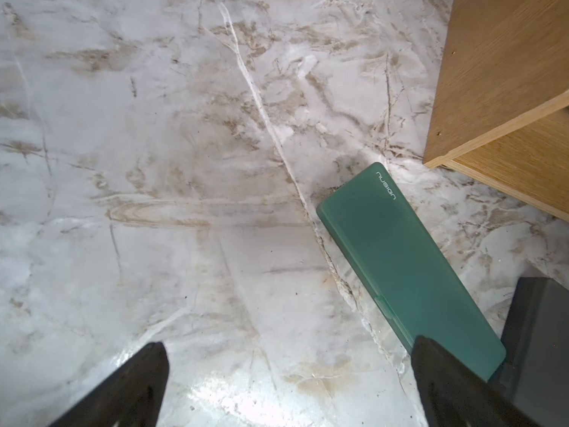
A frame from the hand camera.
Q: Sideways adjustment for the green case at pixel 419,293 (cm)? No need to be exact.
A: 11 centimeters to the right
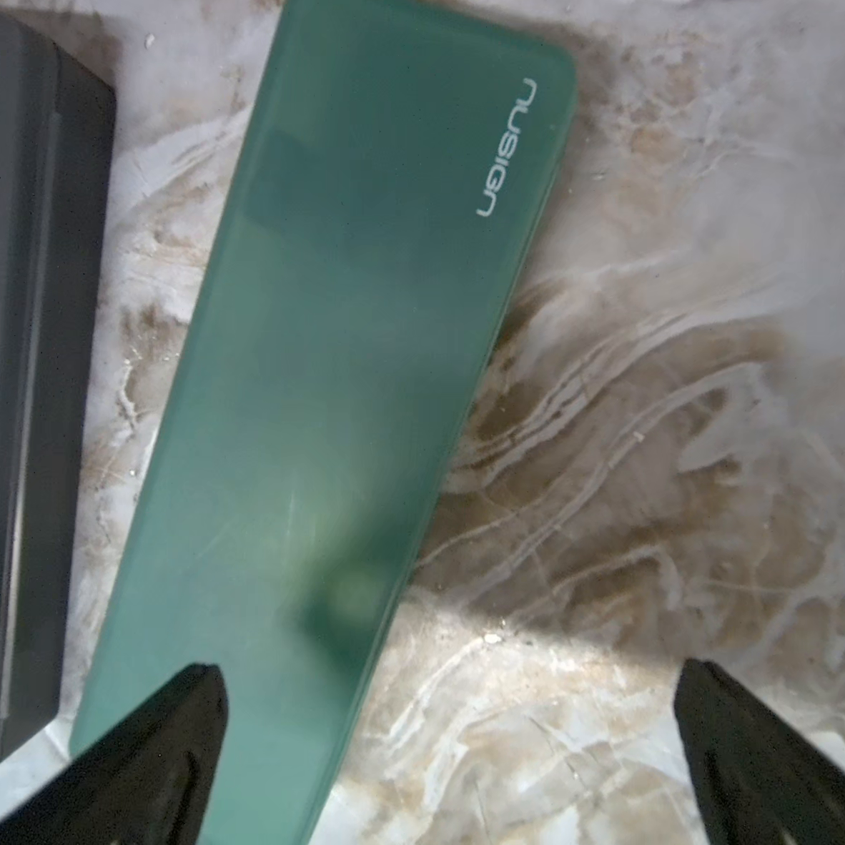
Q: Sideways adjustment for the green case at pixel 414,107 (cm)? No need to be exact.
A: 1 centimeter to the left
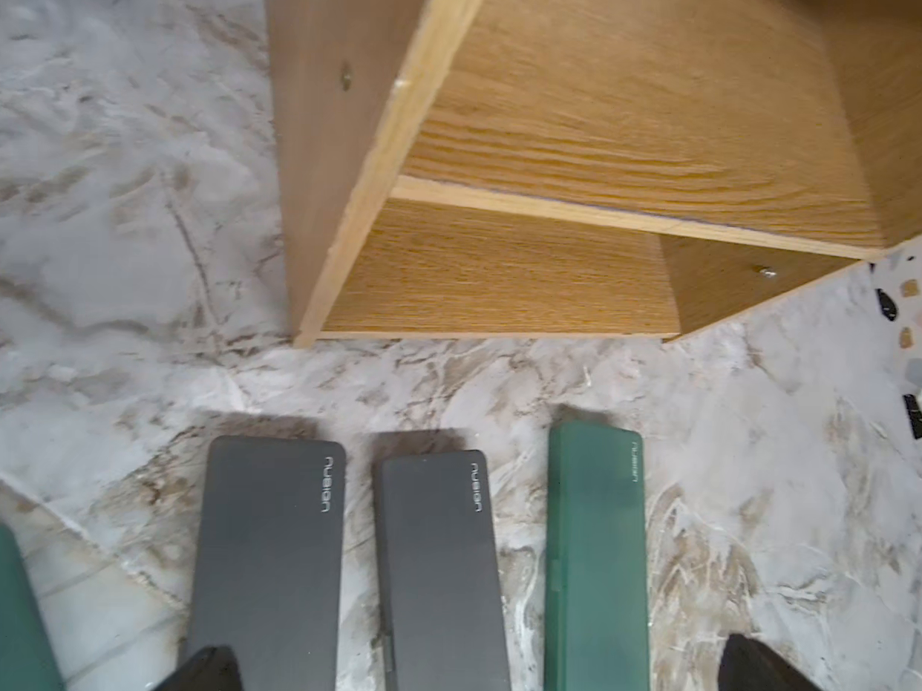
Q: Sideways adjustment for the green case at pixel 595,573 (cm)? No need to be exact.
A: 8 centimeters to the right
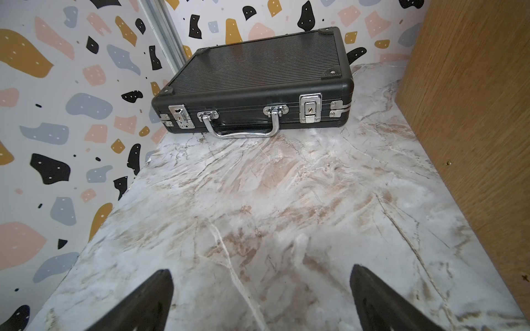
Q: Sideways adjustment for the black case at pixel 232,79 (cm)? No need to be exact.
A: 4 centimeters to the left
